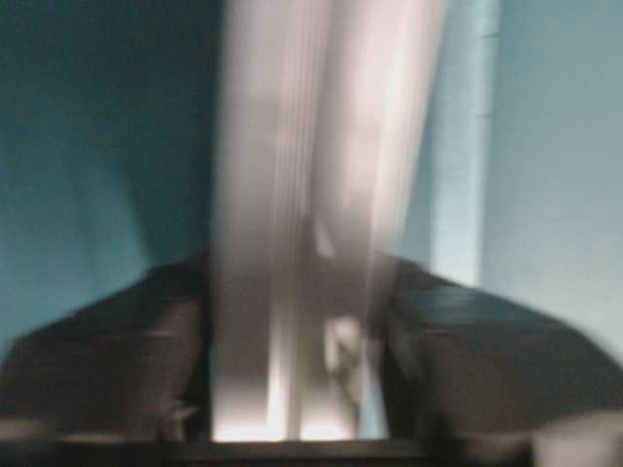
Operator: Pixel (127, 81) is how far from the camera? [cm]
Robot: approximately 15.0 centimetres
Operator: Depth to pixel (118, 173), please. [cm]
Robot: approximately 15.7 centimetres
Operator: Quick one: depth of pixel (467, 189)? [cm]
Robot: approximately 15.8 centimetres
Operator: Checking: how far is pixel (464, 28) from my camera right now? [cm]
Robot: approximately 14.5 centimetres
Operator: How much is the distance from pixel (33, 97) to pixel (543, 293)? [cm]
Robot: approximately 14.1 centimetres
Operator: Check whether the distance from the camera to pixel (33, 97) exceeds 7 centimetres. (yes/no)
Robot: yes
